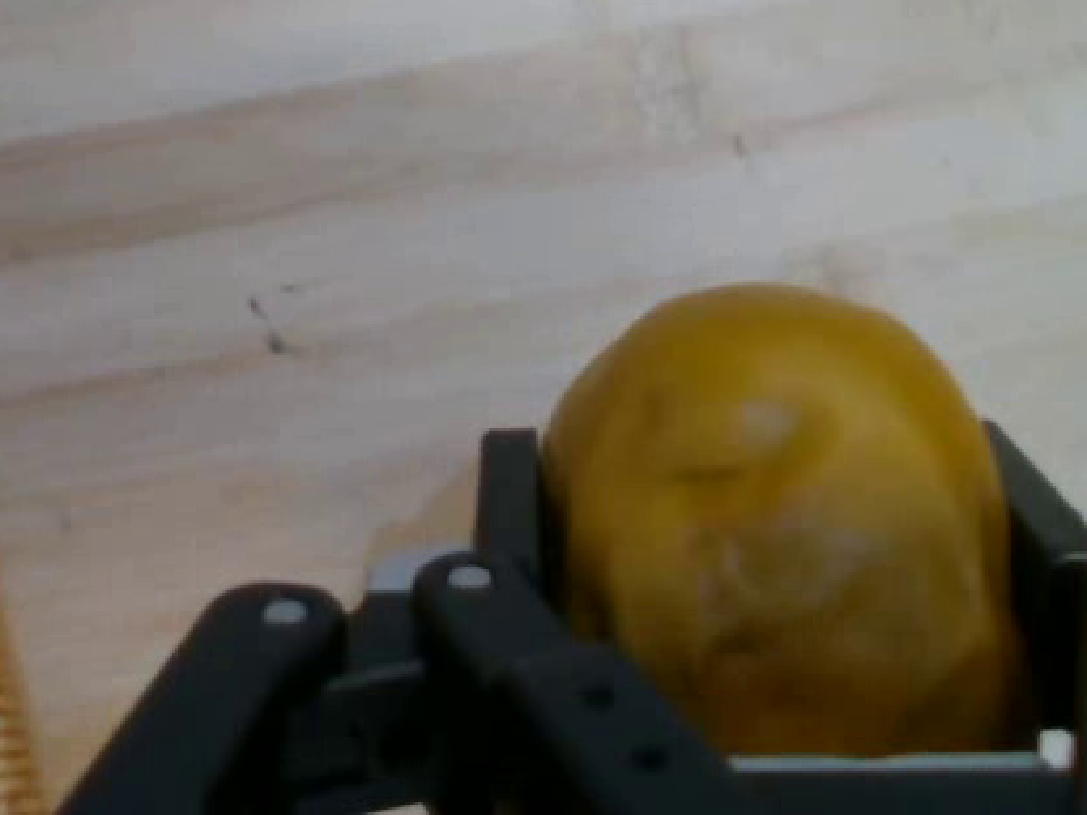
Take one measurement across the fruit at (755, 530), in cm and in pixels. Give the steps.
Actual size ≈ 4.4 cm
Endpoints: (559, 554), (1005, 501)
Apparent size = √((1005 - 559)² + (554 - 501)²) = 449 px
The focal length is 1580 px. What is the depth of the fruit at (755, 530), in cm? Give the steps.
Depth = focal length · actual size / apparent size = 1580 · 4.4 / 449 = 15.5 cm
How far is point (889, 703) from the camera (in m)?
0.141
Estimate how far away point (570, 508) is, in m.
0.159
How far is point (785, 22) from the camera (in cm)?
30.8
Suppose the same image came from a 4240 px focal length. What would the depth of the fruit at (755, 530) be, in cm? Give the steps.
Depth = focal length · actual size / apparent size = 4240 · 4.4 / 449 = 41.6 cm
